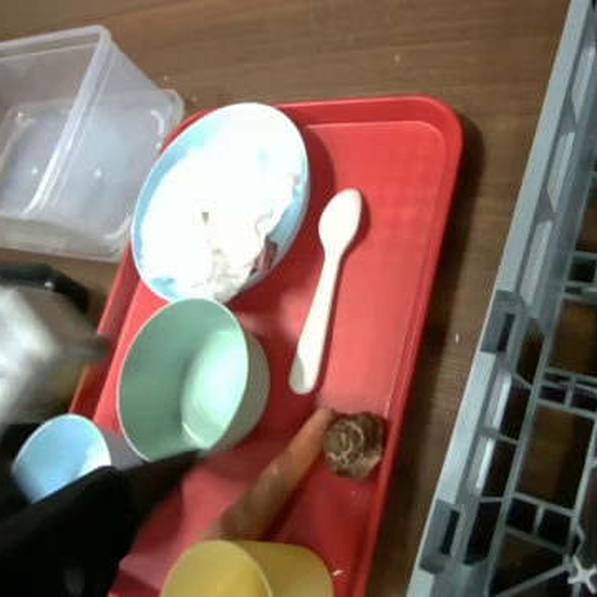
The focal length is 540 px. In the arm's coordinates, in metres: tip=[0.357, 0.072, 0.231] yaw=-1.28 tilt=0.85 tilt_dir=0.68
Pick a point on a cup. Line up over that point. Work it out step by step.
Cup: pixel (194, 375)
Where the gripper would land: (525, 492)
Gap right in the image ≈ -0.238 m
Gap up in the image ≈ 0.083 m
Image right, in the arm's axes = (cos(yaw), sin(yaw)) = (cos(-1.28), sin(-1.28)) = (0.287, -0.958)
Image up, in the arm's axes = (-sin(yaw), cos(yaw)) = (0.958, 0.287)
Move = gap right × image right + gap up × image up = -0.238 × (0.287, -0.958) + 0.083 × (0.958, 0.287) = (0.011, 0.252) m
New position = tip + move = (0.357, 0.072) + (0.011, 0.252) = (0.368, 0.324) m
Distance to move = √(0.011² + 0.252²) = 0.252 m
Already lined up (within 0.02 m)? 0.252 ≥ 0.02, so no
